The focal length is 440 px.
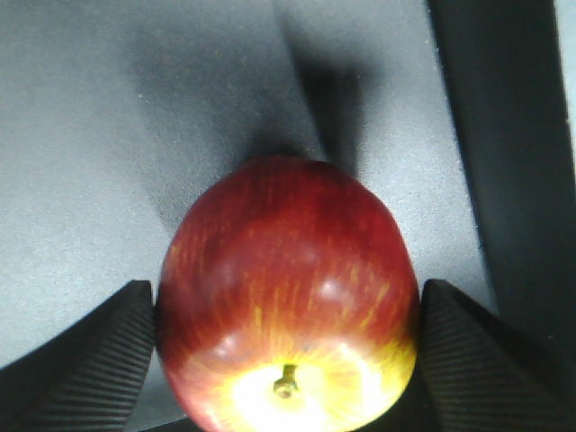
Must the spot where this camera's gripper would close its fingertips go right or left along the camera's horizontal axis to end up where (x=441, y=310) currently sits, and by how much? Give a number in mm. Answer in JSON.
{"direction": "right", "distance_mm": 34}

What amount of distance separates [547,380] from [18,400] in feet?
0.266

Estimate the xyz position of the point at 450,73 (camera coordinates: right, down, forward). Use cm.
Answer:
(5.3, -4.3, 14.5)

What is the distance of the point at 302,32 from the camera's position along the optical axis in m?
0.139

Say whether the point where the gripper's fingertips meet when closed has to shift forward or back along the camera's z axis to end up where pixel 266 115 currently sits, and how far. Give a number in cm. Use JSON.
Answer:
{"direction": "forward", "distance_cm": 3.0}

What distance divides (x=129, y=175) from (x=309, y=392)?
102mm

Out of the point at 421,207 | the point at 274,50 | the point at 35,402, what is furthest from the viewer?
the point at 421,207

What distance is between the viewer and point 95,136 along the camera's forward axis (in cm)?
15.6

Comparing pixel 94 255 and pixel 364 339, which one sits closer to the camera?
pixel 364 339

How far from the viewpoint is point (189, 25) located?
0.461 feet

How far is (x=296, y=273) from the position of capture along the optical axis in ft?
0.304

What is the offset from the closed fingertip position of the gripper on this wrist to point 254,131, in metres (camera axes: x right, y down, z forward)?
(-0.012, -0.055, 0.033)

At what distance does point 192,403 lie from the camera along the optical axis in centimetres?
10.2

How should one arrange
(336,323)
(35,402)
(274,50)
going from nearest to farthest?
(35,402)
(336,323)
(274,50)

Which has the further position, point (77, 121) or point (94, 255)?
point (94, 255)

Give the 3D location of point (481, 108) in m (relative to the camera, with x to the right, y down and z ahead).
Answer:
(0.061, -0.030, 0.141)

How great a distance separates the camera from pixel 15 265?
18.0 cm

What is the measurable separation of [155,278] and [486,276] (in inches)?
5.25

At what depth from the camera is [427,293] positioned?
0.108 m

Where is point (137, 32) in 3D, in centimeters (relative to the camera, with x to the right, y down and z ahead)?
(-4.8, -5.4, 14.2)

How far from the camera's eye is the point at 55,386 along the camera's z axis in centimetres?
6.9

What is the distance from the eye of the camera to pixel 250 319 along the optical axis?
0.092m

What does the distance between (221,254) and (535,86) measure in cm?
8.2

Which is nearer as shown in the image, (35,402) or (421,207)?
(35,402)

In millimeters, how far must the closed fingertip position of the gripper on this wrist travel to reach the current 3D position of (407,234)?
71

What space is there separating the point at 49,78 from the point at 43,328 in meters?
0.108
